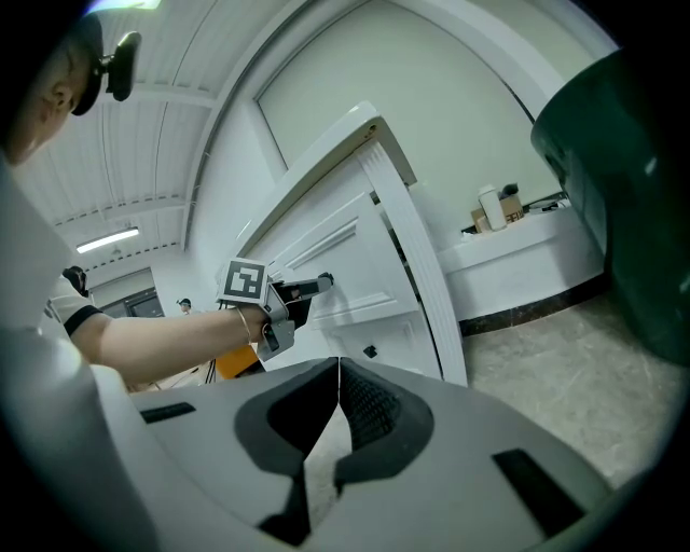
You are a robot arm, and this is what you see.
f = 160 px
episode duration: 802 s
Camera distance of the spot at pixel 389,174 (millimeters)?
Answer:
Approx. 248 mm.
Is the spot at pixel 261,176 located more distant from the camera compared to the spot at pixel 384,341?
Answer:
Yes.
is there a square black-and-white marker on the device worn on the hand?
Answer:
Yes, there is.
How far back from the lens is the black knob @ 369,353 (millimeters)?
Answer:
Approx. 374 mm.
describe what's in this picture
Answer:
A fisheye view over a grey gripper shows a person with a marker-tagged hand device reaching for a knob on a white panelled cabinet, with a dark green object on the right and a few items on a ledge behind.
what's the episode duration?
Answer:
The episode duration is 802 s.
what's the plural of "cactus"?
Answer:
It's "cacti", though "cactuses" is also accepted.
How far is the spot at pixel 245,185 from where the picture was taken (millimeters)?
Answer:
Approx. 1193 mm.
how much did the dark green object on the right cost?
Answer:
Can't tell from a photo.
